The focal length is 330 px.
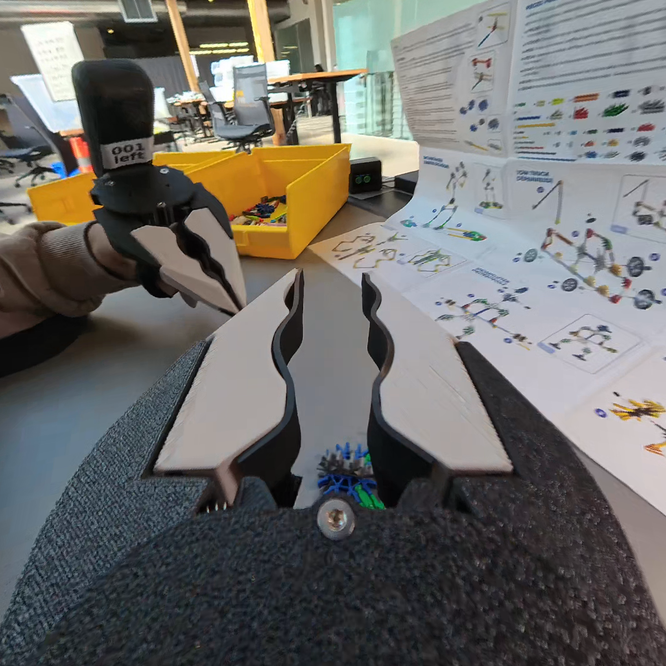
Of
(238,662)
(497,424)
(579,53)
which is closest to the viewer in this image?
(238,662)

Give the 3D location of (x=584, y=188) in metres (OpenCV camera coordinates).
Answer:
(0.238, -0.137, 0.300)

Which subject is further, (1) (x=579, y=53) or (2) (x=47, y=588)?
(1) (x=579, y=53)

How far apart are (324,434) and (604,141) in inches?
13.24

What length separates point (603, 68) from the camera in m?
0.248

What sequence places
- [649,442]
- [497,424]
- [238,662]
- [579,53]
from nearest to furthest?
[238,662] → [497,424] → [649,442] → [579,53]

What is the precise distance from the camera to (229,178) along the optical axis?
1.901 ft

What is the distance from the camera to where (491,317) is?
1.031 feet

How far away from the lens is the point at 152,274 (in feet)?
0.842

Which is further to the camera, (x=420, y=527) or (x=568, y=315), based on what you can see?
(x=568, y=315)

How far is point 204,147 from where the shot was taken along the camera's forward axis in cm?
471.2

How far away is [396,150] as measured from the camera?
4.420 meters

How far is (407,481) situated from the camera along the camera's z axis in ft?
0.242

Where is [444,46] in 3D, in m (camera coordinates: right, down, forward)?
(0.124, -0.322, 0.343)

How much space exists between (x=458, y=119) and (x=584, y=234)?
0.198 m

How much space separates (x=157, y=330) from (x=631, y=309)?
46.1 cm

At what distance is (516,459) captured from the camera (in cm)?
6.7

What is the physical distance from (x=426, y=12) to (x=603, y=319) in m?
5.339

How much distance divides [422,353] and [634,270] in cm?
32.3

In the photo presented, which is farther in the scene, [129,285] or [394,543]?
[129,285]

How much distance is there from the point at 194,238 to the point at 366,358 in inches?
6.82

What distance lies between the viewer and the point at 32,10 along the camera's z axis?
4636 millimetres

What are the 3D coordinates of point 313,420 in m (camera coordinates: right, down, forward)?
(-0.014, 0.063, 0.244)
